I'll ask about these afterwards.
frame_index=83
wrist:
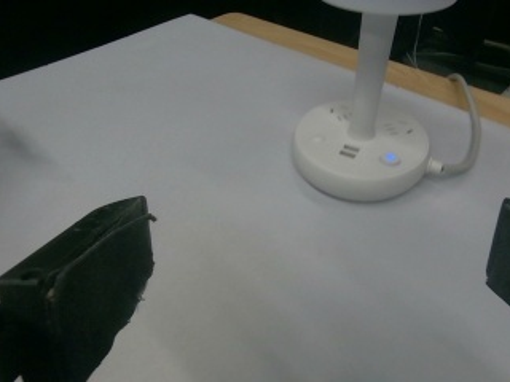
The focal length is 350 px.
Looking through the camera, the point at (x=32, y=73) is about 18.9 inches away.
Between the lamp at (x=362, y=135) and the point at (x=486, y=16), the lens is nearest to the lamp at (x=362, y=135).
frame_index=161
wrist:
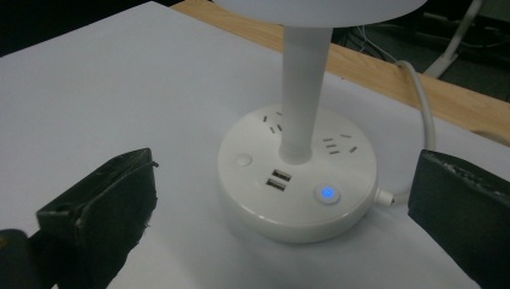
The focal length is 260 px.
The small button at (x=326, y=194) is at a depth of 6.6 inches.
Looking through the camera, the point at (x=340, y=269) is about 6.5 inches away.
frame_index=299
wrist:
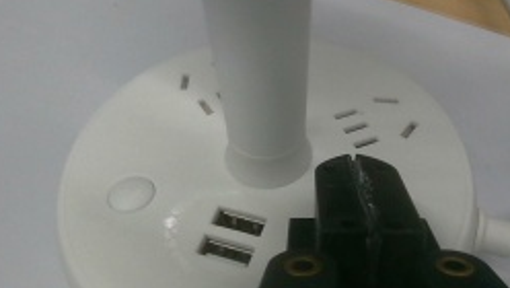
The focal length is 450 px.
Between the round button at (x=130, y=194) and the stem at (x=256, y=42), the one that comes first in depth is the stem.
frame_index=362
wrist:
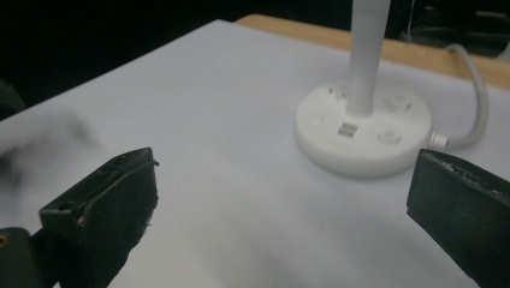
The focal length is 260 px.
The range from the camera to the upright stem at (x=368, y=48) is 7.4 inches.
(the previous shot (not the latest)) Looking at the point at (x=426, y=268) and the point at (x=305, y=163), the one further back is the point at (x=305, y=163).
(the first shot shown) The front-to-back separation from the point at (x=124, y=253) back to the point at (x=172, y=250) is 7.4 inches.
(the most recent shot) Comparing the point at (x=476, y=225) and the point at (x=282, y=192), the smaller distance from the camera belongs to the point at (x=476, y=225).
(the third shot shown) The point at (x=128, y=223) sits 4.6 inches from the camera.
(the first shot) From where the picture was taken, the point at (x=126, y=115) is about 15.5 inches away.
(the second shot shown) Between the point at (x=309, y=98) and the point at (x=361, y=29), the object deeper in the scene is the point at (x=361, y=29).
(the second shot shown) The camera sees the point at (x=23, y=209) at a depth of 8.1 inches.
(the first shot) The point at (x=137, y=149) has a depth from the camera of 13.8 inches.
